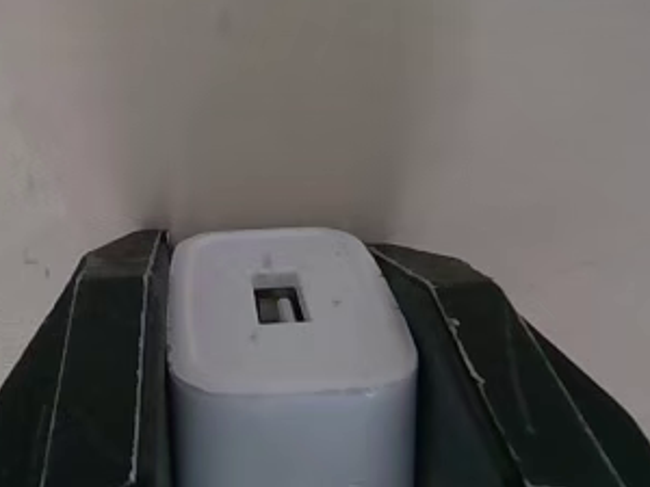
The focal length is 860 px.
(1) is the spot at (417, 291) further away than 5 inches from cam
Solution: No.
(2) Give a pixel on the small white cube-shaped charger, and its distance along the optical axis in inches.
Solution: (293, 395), 3 inches
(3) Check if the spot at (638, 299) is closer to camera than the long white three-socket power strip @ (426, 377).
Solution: Long white three-socket power strip not visible.
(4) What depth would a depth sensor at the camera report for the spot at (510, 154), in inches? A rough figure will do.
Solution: 4
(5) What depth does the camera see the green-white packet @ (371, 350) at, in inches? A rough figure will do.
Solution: Not found.
